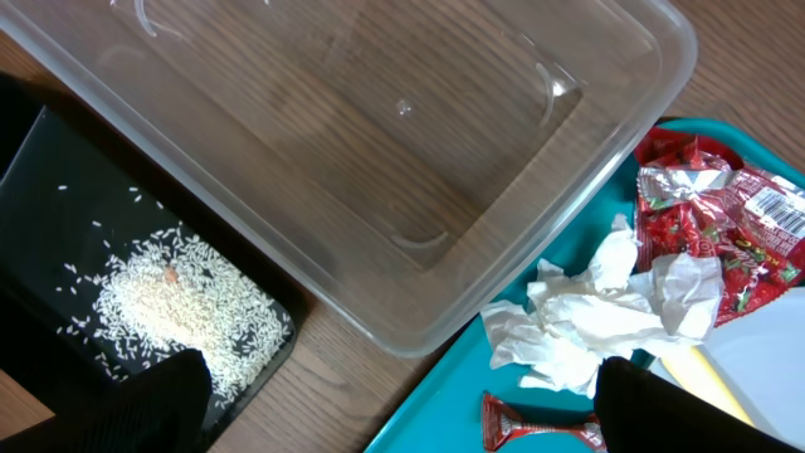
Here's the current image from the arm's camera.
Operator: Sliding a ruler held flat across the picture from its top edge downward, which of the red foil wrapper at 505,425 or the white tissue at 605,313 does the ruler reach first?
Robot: the white tissue
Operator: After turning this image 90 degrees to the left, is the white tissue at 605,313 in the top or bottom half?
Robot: top
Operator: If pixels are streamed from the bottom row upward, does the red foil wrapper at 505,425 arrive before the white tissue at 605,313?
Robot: yes
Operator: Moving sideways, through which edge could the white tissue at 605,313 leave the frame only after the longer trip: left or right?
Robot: left
